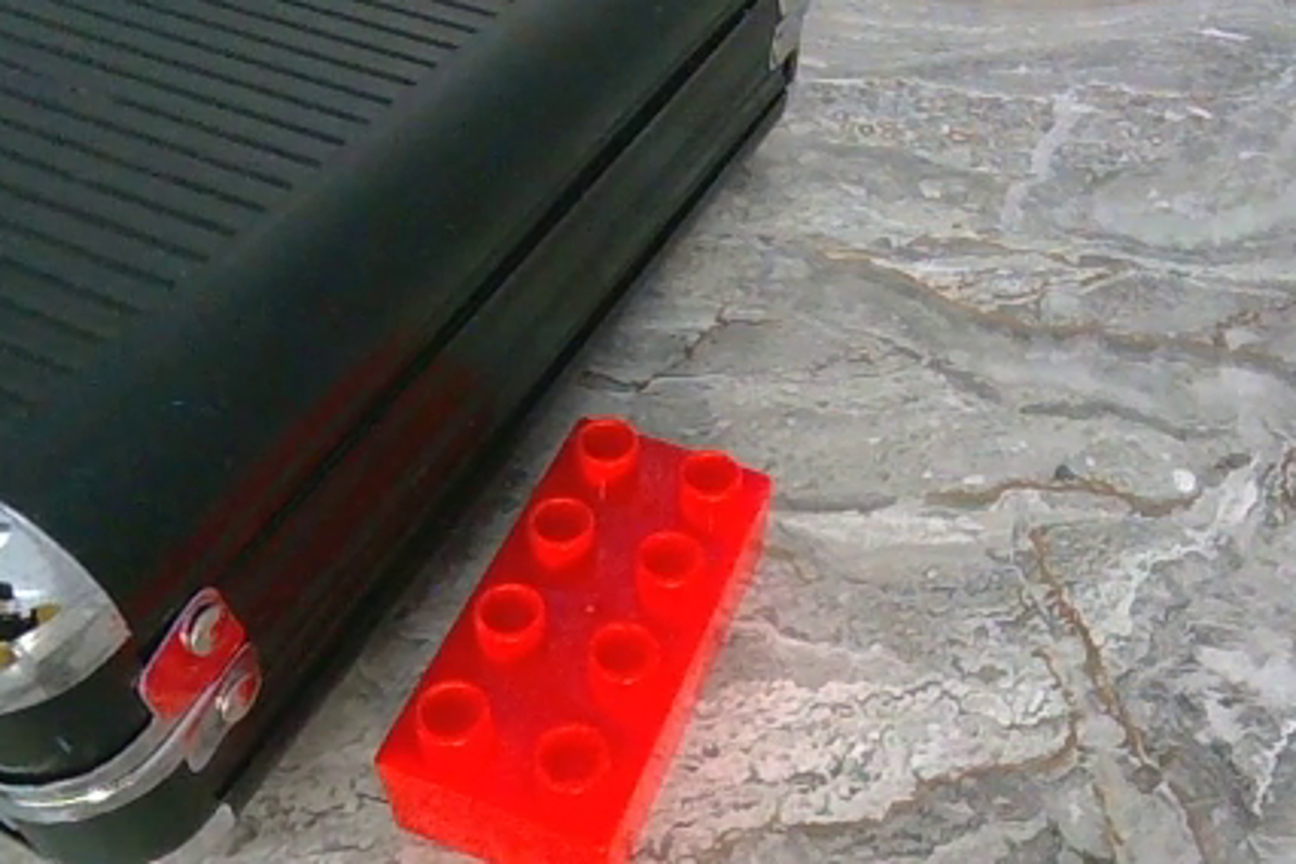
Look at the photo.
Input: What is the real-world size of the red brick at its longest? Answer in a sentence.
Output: The true length of the red brick, not its pixel size, is 0.065 metres.
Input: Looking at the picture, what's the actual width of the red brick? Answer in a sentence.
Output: The span of the red brick from edge to edge is 0.032 metres.
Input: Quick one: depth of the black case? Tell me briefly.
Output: The depth at the black case is 0.139 metres.
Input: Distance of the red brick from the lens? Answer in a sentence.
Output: Along the camera's viewing axis, the red brick is 0.153 metres out.
